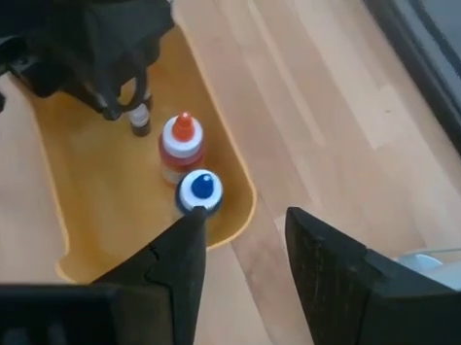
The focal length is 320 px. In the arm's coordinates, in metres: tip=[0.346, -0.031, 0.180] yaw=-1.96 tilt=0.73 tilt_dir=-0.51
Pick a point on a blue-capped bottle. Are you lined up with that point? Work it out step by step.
Blue-capped bottle: pixel (200, 188)
Going straight down, the gripper lands at: (205, 270)
Offset right in the image ≈ -0.012 m
Offset up in the image ≈ 0.045 m
Image right, in the arm's axes = (cos(yaw), sin(yaw)) = (cos(-1.96), sin(-1.96)) = (-0.379, -0.925)
Image up, in the arm's axes = (-sin(yaw), cos(yaw)) = (0.925, -0.379)
Move = offset right · image right + offset up · image up = -0.012 · (-0.379, -0.925) + 0.045 · (0.925, -0.379) = (0.046, -0.006) m
Target = tip + move = (0.346, -0.031) + (0.046, -0.006) = (0.392, -0.037) m
Length of the move = √(0.046² + (-0.006)²) = 0.046 m
Lined up (within 0.02 m)? 0.046 ≥ 0.02, so no
